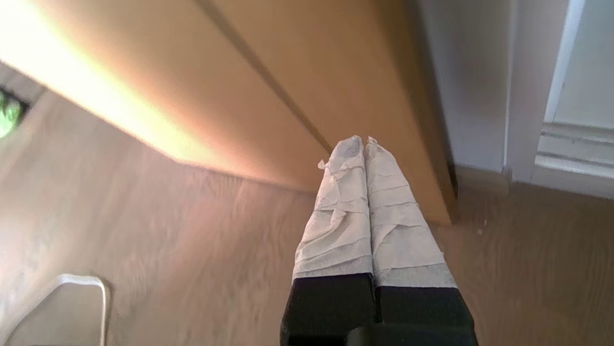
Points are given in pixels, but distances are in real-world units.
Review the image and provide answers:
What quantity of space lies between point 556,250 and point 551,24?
18.12 inches

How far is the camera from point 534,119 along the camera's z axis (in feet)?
1.644

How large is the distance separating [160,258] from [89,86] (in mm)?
522

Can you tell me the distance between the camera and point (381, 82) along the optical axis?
0.332m

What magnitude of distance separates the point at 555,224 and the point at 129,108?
85.4 cm

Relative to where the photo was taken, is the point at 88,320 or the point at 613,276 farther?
the point at 88,320

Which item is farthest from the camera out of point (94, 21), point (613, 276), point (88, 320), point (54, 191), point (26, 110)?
point (26, 110)

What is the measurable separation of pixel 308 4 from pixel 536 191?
62.9 centimetres

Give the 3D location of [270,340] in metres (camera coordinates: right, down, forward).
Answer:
(-0.078, 0.368, 0.814)

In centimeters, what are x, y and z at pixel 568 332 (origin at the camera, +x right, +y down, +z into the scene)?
(43.6, 26.6, 58.9)

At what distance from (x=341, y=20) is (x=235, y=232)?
0.758 m

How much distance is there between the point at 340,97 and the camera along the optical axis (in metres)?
0.390

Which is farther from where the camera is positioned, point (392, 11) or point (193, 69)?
point (193, 69)

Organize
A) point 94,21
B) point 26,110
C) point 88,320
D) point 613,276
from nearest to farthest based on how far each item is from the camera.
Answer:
1. point 94,21
2. point 613,276
3. point 88,320
4. point 26,110

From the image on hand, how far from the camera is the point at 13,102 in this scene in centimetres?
179.1

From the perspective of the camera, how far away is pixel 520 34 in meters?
0.370

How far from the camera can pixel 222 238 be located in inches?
38.12

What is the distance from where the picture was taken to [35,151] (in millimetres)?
1594

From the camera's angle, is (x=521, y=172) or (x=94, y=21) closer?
(x=94, y=21)

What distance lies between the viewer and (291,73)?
380mm

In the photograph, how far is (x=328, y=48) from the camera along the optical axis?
12.37 inches

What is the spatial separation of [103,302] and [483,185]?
1063 millimetres

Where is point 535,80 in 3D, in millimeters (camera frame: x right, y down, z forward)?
(277, -112, 427)
